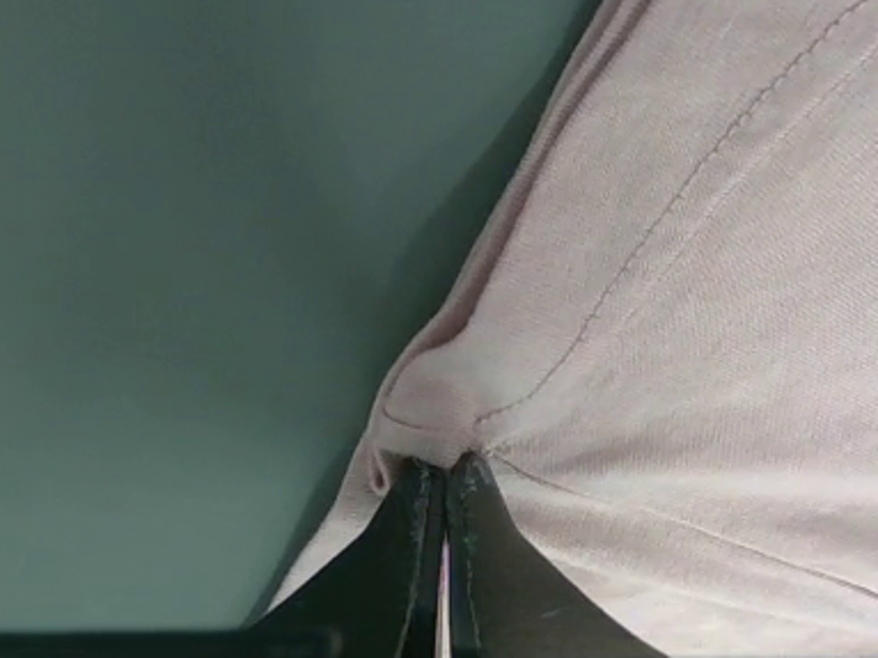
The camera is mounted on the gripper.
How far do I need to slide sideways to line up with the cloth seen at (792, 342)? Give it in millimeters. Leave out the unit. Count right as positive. +57
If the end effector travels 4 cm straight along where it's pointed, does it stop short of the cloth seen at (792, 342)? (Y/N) N
